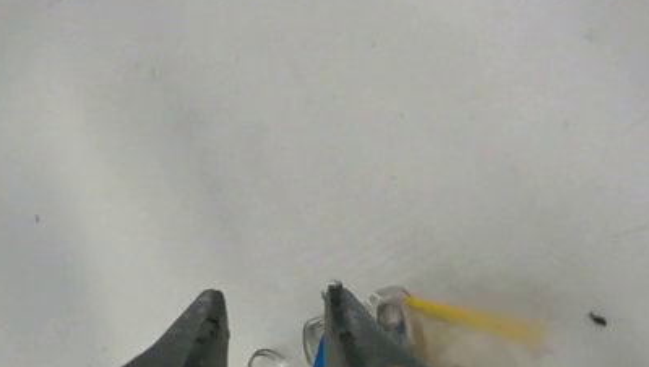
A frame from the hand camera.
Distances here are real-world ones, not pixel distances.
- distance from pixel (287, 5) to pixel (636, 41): 14.4 centimeters
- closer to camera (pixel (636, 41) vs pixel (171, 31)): pixel (636, 41)
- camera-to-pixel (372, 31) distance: 29.9 centimeters
